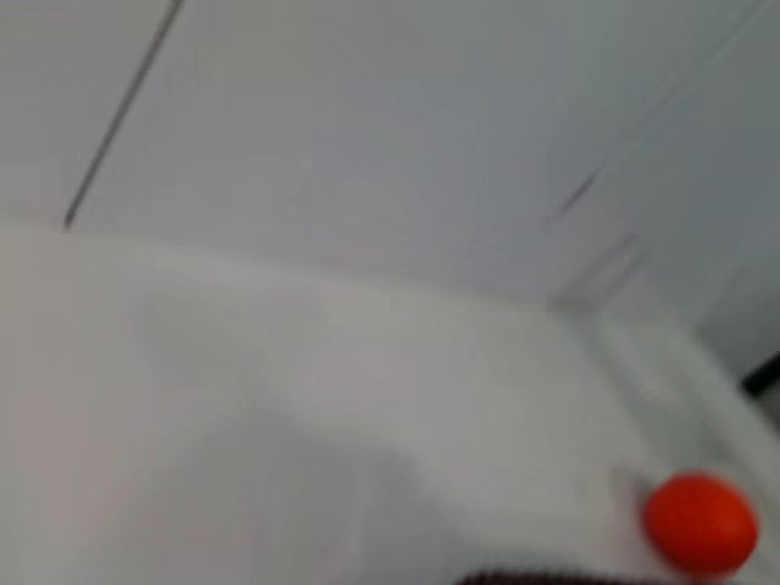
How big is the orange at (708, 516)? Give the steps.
True span ≈ 7.8 cm
Edges: (665, 560), (736, 489)
Apparent span = √((736 - 665)² + (560 - 489)²) = 100 px
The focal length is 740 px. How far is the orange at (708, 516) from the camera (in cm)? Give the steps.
Distance = focal length × true span / apparent span = 740 × 7.8 / 100 = 57.7 cm
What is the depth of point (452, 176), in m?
0.56
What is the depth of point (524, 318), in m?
0.74
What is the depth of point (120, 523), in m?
0.35
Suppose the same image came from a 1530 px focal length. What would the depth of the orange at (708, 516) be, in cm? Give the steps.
Distance = focal length × true span / apparent span = 1530 × 7.8 / 100 = 119.3 cm
